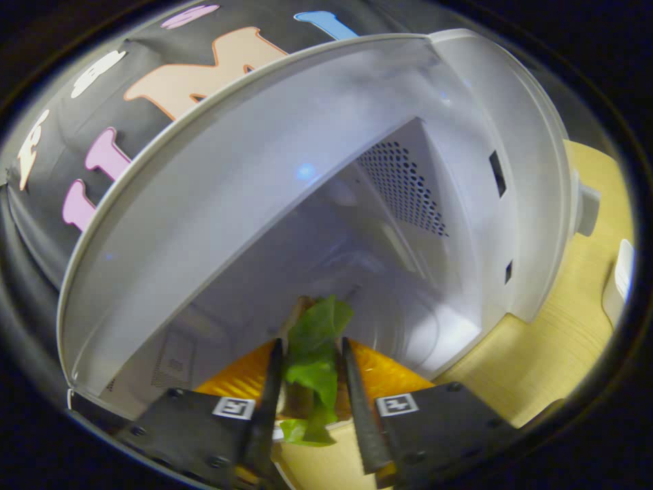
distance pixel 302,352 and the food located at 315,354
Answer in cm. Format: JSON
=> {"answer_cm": 0.8}
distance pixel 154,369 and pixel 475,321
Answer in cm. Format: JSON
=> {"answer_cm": 32.3}
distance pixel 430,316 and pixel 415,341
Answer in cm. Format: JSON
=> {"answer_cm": 3.0}
